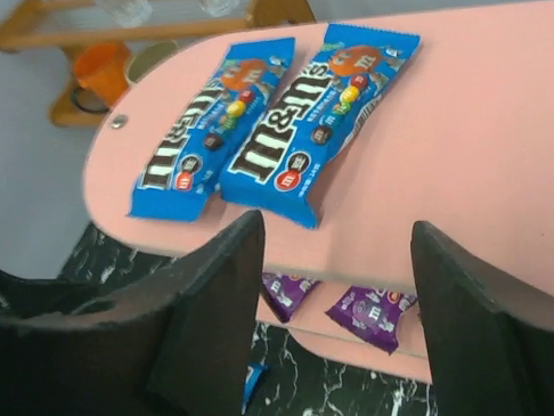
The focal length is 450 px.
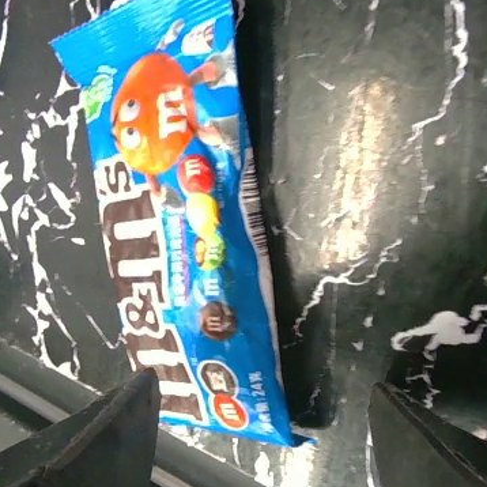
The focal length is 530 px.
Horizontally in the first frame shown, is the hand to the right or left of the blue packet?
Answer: right
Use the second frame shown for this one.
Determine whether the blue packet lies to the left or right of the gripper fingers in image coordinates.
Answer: left
